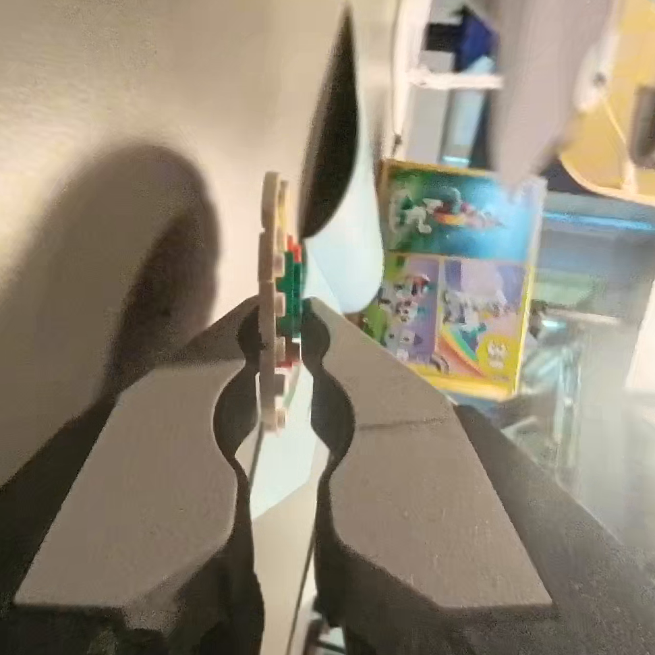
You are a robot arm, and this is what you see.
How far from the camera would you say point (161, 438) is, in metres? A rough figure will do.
around 0.09m
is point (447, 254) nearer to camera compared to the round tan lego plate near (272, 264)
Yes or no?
no
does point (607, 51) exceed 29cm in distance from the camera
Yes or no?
yes
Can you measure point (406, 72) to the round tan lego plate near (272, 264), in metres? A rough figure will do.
around 0.51m
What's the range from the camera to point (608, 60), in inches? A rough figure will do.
around 19in
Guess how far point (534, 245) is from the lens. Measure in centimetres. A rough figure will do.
around 48cm
